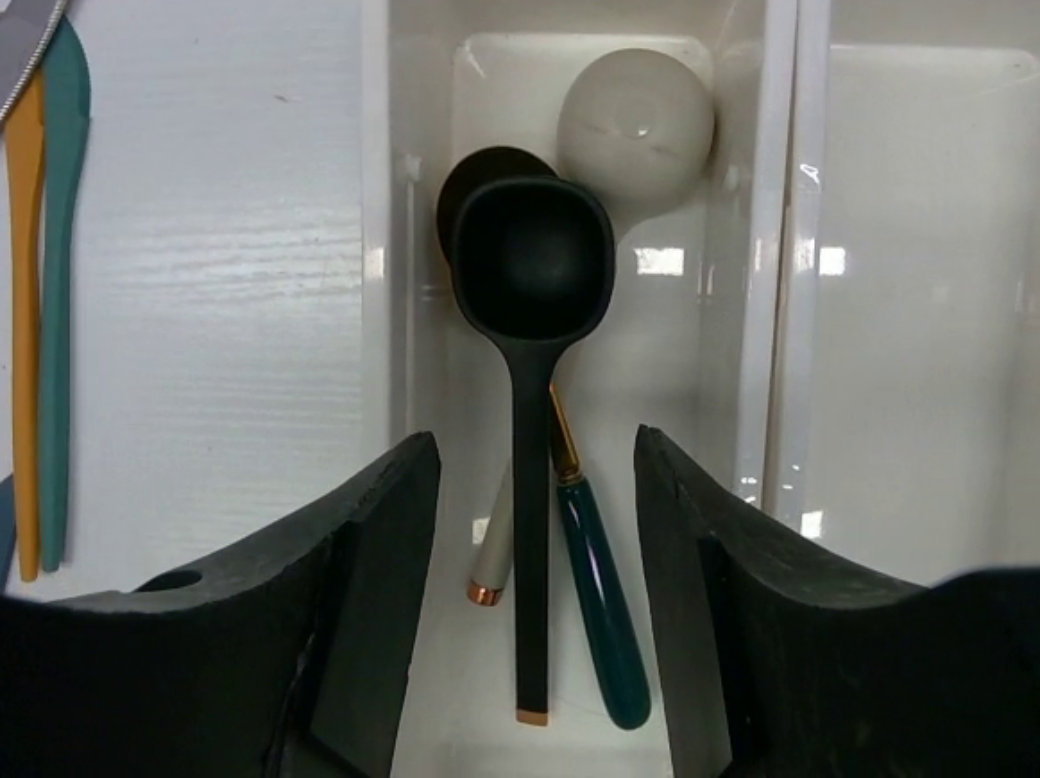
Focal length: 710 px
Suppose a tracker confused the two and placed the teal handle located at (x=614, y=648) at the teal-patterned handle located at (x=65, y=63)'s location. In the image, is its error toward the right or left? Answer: Left.
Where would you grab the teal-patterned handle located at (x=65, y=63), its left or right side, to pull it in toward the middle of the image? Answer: Right.
